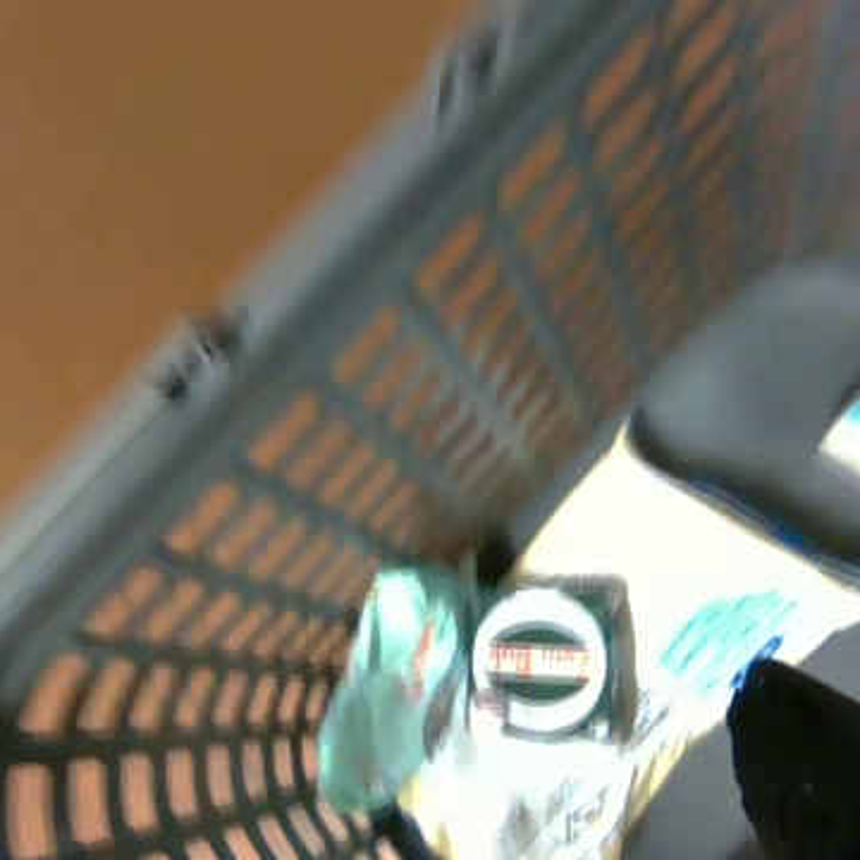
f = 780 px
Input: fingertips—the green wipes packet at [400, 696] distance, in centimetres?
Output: Approx. 27.5 centimetres
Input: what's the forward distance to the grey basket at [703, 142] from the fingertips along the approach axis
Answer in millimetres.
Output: Approx. 218 millimetres
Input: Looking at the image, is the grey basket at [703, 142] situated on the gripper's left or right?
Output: Right
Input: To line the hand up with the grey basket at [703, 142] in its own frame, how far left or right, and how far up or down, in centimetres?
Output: Right 12.5 centimetres, up 4.4 centimetres
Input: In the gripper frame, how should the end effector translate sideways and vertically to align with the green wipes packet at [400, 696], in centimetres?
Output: Right 2.3 centimetres, down 19.3 centimetres
